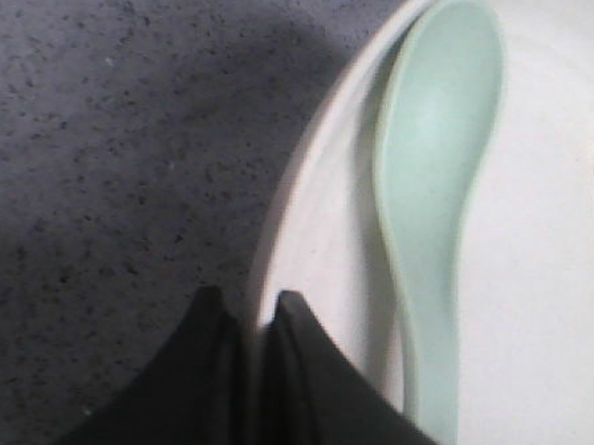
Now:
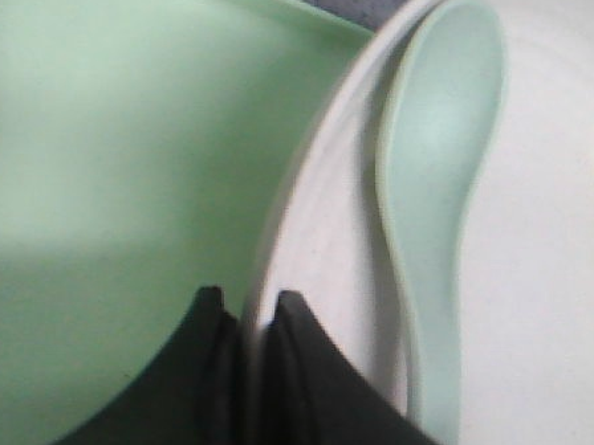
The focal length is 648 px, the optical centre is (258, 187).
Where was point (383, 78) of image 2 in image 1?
moved
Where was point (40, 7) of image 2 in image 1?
hidden
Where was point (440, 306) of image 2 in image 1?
moved
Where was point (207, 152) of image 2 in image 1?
hidden
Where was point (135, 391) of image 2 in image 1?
on the gripper
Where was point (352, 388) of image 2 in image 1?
on the gripper
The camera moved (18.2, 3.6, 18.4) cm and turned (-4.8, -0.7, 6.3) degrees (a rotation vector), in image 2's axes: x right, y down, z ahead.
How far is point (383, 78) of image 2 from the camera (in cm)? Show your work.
Match in image 1: it moved, so can't triangulate
Estimated depth ≈ 16.0 cm
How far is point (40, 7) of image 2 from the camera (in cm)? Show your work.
Match in image 1: hidden, so can't triangulate
Estimated depth ≈ 18.3 cm
